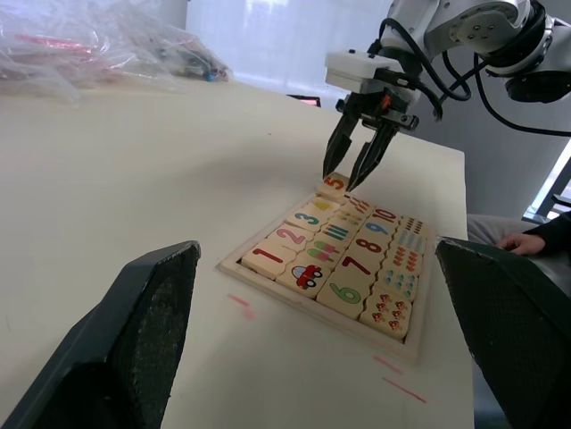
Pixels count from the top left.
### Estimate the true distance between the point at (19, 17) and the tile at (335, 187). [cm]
Somewhere around 47.2 centimetres.

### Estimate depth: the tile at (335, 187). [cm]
The camera is 37.4 centimetres from the tile at (335, 187).

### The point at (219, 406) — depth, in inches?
It's 5.6 inches away.

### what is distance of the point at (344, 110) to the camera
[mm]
351 millimetres from the camera.

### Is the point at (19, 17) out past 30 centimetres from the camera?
yes

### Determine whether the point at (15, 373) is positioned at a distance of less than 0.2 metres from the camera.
yes

